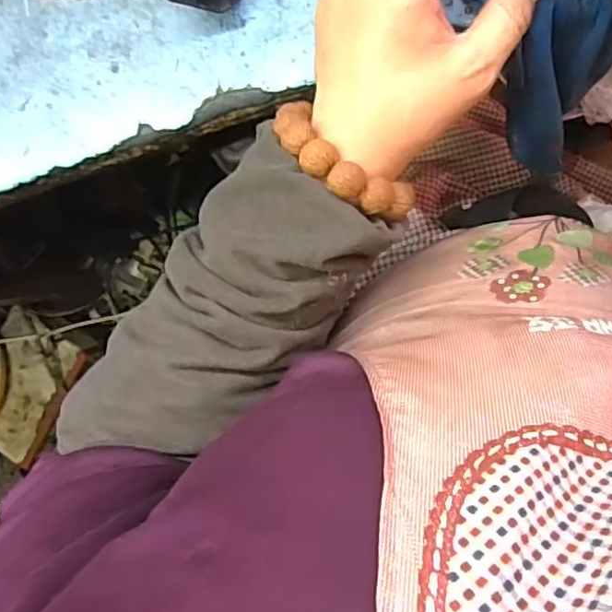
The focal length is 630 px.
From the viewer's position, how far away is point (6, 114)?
0.41 metres

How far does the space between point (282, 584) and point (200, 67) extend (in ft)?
0.94

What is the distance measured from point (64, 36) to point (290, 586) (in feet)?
1.14

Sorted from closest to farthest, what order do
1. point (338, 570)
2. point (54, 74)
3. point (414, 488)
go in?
point (338, 570)
point (414, 488)
point (54, 74)

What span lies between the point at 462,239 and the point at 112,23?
0.834 ft

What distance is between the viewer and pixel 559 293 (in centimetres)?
32.9

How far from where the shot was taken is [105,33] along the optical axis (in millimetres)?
387

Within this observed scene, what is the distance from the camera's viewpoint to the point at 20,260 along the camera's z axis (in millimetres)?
1145

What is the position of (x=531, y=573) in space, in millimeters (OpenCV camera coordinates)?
(70, 80, 195)

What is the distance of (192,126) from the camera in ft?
1.25

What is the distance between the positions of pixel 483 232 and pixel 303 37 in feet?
0.54

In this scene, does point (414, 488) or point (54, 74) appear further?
point (54, 74)

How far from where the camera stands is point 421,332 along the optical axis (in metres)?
0.32

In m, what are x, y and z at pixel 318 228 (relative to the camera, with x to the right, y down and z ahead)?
(0.008, -0.040, 0.309)

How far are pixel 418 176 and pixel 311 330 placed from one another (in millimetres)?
254

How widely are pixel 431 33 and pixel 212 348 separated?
19.1cm

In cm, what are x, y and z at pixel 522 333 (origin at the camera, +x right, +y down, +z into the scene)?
(10.2, 1.1, 28.5)

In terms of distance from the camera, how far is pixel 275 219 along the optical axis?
0.32 metres

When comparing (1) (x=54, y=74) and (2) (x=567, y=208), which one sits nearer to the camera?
(1) (x=54, y=74)

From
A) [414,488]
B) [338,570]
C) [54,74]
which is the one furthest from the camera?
[54,74]

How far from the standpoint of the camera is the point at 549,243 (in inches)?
14.37

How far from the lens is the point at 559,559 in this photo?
0.20 meters
